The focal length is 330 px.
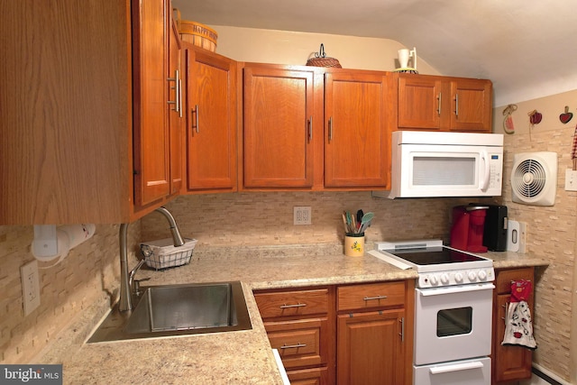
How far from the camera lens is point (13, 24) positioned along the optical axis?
65cm

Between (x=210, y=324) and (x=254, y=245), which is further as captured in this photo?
(x=254, y=245)

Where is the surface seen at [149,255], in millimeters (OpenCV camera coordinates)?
(-779, 353, 1868)

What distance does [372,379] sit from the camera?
6.09ft

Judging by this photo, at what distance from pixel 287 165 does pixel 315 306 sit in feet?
2.66

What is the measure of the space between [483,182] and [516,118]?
53 cm

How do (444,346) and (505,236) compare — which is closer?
(444,346)

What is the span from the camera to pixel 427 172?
2111 mm

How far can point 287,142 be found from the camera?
1985 millimetres

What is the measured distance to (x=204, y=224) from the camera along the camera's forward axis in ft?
7.22

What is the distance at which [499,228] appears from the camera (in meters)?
2.29

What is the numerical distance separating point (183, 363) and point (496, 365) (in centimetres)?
200

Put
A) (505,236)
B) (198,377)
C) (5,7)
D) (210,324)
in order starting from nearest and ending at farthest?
(5,7) < (198,377) < (210,324) < (505,236)

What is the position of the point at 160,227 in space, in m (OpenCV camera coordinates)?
(-0.83, 0.23, 2.14)

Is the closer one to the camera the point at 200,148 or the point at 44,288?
the point at 44,288

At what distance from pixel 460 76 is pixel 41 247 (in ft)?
8.53

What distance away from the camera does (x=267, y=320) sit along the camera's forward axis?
1.74 meters

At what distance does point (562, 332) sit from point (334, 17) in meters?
2.35

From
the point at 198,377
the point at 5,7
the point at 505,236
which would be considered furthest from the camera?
the point at 505,236

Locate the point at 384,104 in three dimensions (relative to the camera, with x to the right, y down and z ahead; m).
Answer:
(0.60, -0.56, 2.10)

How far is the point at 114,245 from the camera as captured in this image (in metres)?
1.57

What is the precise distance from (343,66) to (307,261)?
1.37 meters

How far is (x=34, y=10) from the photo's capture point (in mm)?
654
